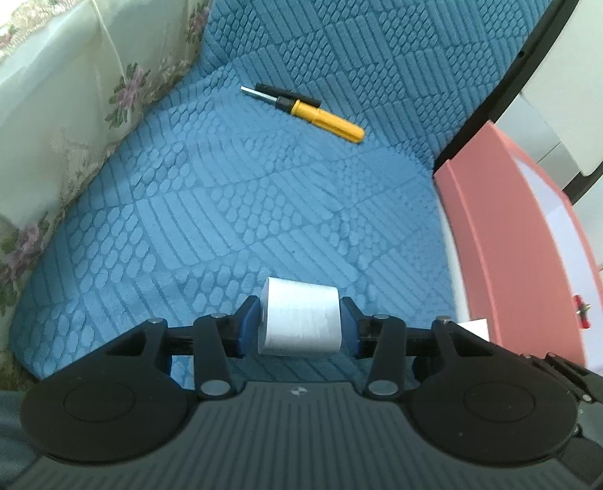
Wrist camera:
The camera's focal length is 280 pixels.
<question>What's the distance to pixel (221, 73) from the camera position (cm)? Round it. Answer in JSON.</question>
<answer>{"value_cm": 29}</answer>
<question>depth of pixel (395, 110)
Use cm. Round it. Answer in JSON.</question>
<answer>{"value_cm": 32}</answer>
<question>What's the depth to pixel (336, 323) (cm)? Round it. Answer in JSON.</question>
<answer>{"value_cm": 14}</answer>
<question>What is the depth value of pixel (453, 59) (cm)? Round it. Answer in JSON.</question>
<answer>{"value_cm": 25}</answer>
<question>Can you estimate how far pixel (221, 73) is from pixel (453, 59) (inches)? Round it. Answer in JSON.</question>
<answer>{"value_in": 11}</answer>
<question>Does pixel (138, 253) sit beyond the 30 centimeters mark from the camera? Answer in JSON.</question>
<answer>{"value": false}</answer>
